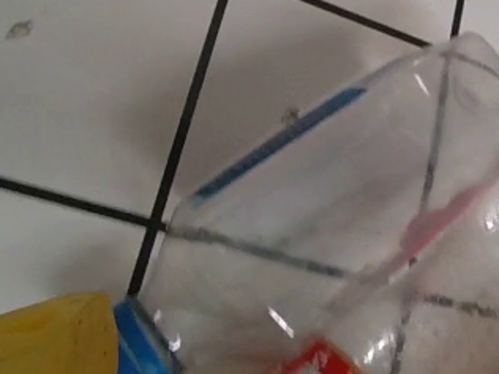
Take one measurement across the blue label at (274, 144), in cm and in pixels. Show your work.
True size ≈ 6.3 cm
Endpoints: (194, 199), (358, 88)
Size in pixels = sqrt((358 - 194)^2 + (199 - 88)^2) = 198 px
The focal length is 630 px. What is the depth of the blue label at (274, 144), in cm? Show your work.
Depth = focal length * true size / size in pixels = 630 * 6.3 / 198 = 20.0 cm
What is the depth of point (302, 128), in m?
0.196
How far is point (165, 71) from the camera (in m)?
0.224
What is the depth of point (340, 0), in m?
0.255
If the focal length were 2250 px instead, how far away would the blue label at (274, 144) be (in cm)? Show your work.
Depth = focal length * true size / size in pixels = 2250 * 6.3 / 198 = 71.6 cm
